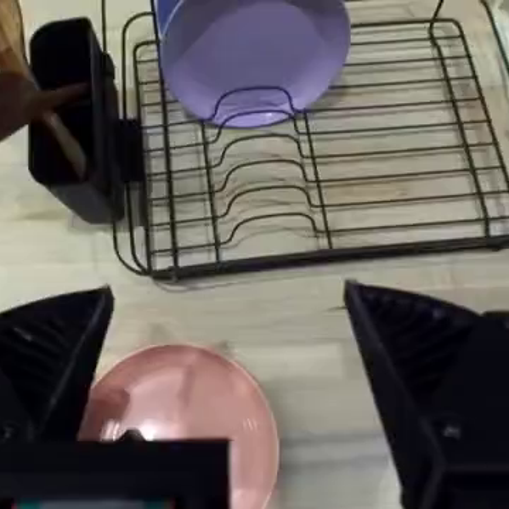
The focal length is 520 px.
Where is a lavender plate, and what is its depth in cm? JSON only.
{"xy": [253, 51], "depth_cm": 48.7}
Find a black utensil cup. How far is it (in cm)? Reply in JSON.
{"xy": [68, 61], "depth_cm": 47.3}
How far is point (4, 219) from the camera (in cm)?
51.3
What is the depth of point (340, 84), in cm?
56.6
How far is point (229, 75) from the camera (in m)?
0.50
